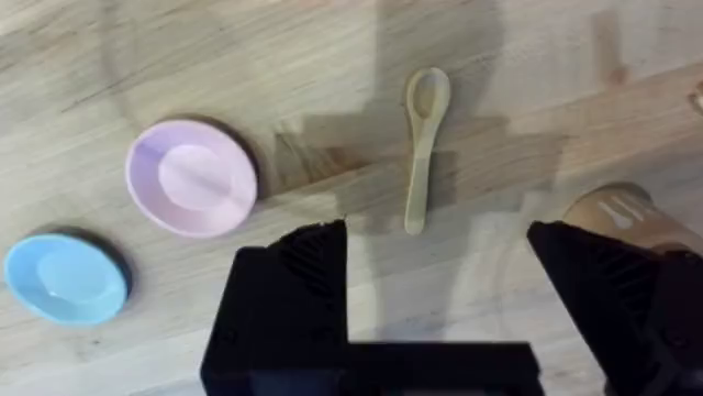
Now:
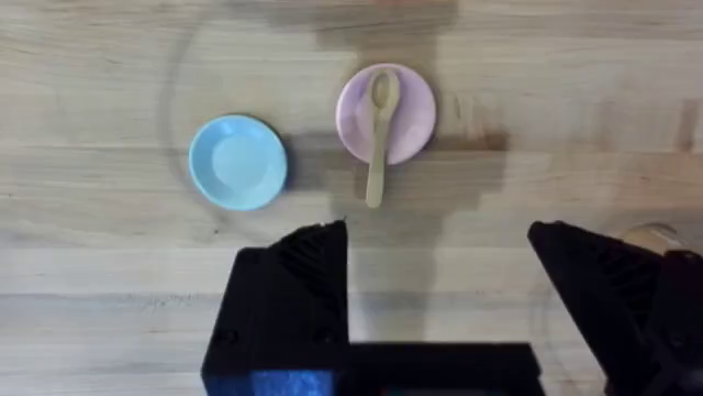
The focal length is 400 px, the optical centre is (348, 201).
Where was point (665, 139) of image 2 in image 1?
[581, 79]
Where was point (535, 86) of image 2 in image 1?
[368, 77]
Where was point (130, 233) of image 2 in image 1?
[17, 367]
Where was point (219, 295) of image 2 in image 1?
[137, 393]
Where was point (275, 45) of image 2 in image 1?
[31, 145]
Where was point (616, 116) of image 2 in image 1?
[498, 74]
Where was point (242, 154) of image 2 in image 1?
[69, 268]
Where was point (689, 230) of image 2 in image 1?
[658, 178]
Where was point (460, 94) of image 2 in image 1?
[276, 120]
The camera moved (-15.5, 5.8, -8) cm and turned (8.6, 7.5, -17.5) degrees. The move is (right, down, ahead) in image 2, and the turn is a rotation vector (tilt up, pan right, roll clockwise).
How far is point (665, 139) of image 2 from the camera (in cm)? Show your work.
Match in image 1: (581, 79)
Lens distortion: small
Corrected for the turn = (581, 79) rotated by (-8.6, -7.5, 17.5) degrees = (527, 208)
Parallax in x = 527 - 665 = -138 px
Pixels from centre = 527 - 348 = 179 px
Depth = (focal length × move right - pixels from centre × move ahead) / parallax = (400 × (-15.5) - 179 × (-8)) / (-138) = (-6200 - (-1432)) / (-138) = -4768 / (-138) = 34.6 cm
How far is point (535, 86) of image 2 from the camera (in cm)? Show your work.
Match in image 1: (368, 77)
Lens distortion: small
Corrected for the turn = (368, 77) rotated by (-8.6, -7.5, 17.5) degrees = (343, 143)
Parallax in x = 343 - 535 = -192 px
Pixels from centre = 343 - 348 = -5 px
Depth = (focal length × move right - pixels from centre × move ahead) / parallax = (400 × (-15.5) - (-5) × (-8)) / (-192) = (-6200 - 40) / (-192) = -6240 / (-192) = 32.5 cm
